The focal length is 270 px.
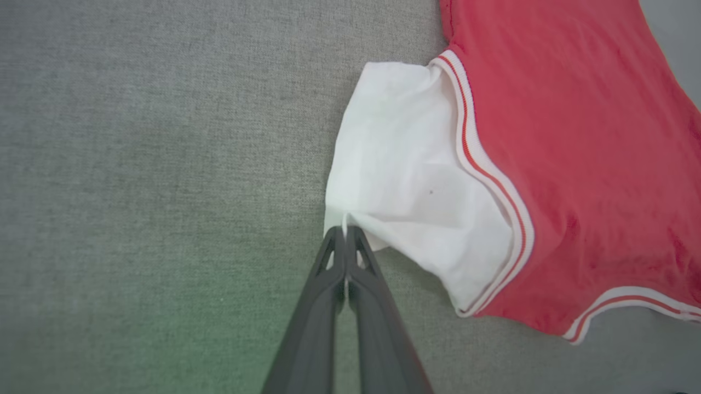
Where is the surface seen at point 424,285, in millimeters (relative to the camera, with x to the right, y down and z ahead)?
(38, 40, 139)

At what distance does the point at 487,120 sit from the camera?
0.160 m

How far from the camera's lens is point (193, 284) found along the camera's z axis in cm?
11.0

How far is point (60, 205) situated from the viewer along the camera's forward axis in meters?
0.101

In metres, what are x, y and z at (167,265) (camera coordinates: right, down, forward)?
(-0.075, 0.023, 0.108)

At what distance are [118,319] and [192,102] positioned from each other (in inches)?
3.77

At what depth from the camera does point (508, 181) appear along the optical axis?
14.7 cm

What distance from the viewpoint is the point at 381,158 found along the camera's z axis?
13.6cm

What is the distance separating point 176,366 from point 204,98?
0.115 metres

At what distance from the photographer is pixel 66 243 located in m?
0.099

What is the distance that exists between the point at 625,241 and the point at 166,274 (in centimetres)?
27.2

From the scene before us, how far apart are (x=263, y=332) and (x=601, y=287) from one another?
20.7cm

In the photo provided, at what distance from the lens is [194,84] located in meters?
0.123

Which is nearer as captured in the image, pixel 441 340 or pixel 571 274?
pixel 441 340

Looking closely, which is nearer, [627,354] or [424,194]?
[424,194]

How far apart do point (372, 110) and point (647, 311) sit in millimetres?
249

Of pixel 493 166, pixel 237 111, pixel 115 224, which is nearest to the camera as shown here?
pixel 115 224

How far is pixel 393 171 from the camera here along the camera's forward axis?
136 mm

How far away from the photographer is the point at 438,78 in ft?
0.483

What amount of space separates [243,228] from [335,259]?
56 millimetres

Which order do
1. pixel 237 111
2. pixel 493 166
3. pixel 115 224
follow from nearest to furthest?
pixel 115 224, pixel 237 111, pixel 493 166

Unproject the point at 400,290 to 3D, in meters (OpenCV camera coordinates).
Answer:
(0.024, 0.041, 0.134)

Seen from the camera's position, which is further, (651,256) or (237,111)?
(651,256)
